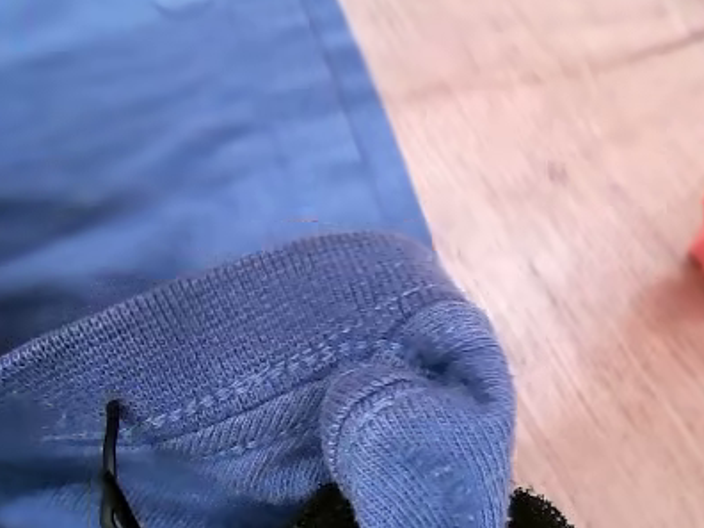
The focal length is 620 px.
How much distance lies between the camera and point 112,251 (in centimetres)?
21.1

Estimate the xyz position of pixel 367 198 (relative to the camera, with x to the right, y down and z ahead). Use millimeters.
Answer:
(6, -23, 219)

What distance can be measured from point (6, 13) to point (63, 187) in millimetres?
81

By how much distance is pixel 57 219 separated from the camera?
0.712 ft

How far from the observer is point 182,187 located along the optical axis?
224 millimetres

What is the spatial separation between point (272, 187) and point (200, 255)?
0.035 m

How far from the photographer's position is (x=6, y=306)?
0.202 meters

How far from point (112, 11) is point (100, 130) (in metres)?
0.057

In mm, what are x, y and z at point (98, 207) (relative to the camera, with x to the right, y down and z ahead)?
(-82, -18, 219)

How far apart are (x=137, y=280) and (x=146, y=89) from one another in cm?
7.8

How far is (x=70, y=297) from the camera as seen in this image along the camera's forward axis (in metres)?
0.203

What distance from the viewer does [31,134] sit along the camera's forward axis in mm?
232

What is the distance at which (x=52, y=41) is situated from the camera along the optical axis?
0.252 m

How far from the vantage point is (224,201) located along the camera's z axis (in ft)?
0.725

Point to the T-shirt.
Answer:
(395,399)
